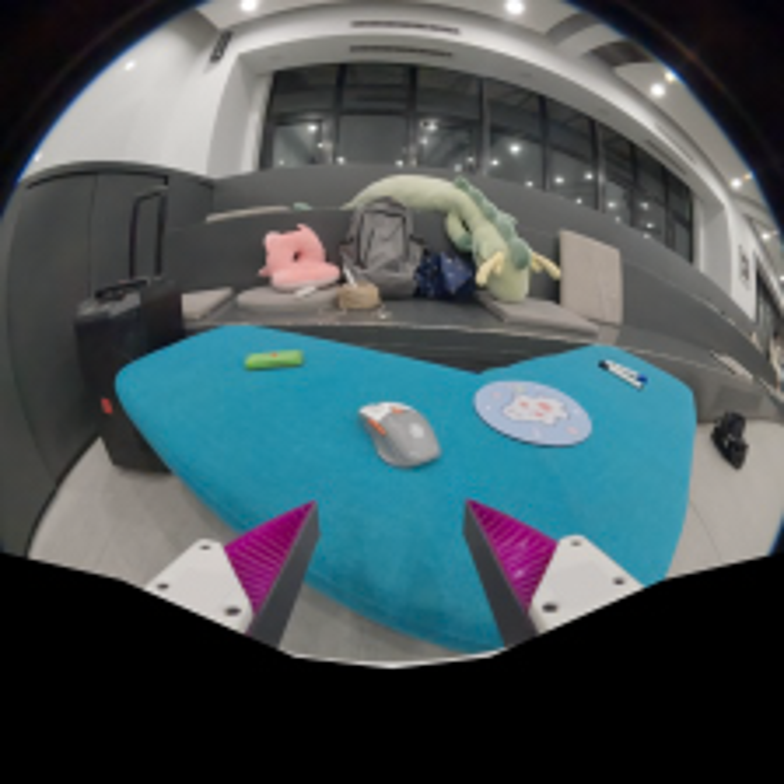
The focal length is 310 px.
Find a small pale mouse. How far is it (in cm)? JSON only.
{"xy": [400, 435], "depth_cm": 33.7}
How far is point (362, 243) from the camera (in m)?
1.122
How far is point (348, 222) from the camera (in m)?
1.234
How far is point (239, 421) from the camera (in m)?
0.388
